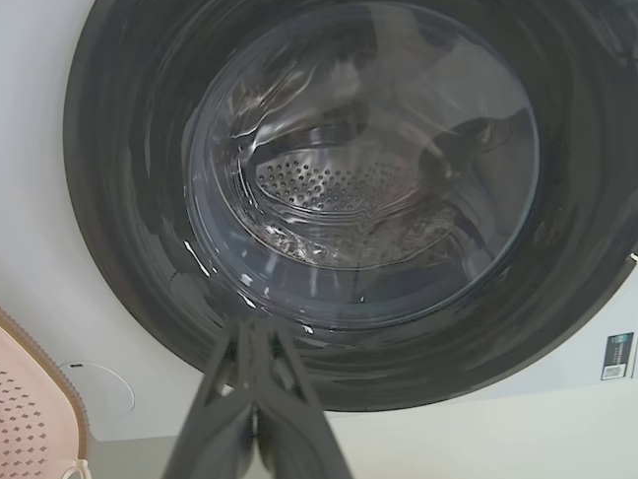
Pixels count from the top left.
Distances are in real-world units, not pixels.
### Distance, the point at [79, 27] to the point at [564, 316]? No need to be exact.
0.48 m.

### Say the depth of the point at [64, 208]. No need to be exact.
0.44 m.

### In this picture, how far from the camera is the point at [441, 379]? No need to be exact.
0.49 m.

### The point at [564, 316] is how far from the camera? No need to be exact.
0.45 m.

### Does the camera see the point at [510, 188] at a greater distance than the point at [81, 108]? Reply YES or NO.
YES.

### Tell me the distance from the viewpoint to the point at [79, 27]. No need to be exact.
0.36 m.

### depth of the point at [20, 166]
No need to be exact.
0.42 m.

